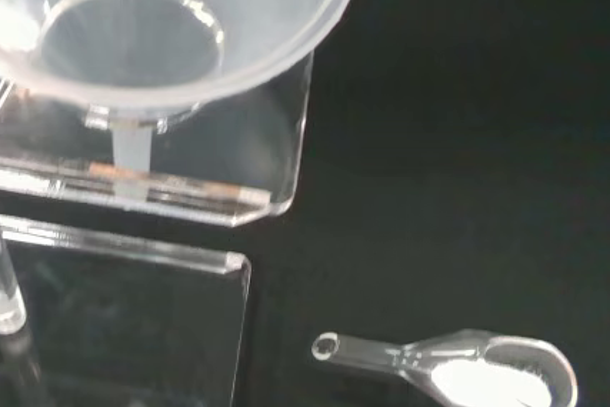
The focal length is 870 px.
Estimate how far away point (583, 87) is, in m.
0.445
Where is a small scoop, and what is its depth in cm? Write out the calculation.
Pixel: (503, 379)
Endpoints: (314, 342), (576, 393)
Size in the image = √((576 − 314)² + (393 − 342)²) = 267 px
Physical size ≈ 10.6 cm
Depth = focal length × physical size ÷ size in the image = 870 × 10.6 ÷ 267 = 34.5 cm
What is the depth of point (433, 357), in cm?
36.2
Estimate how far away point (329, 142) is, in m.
0.423
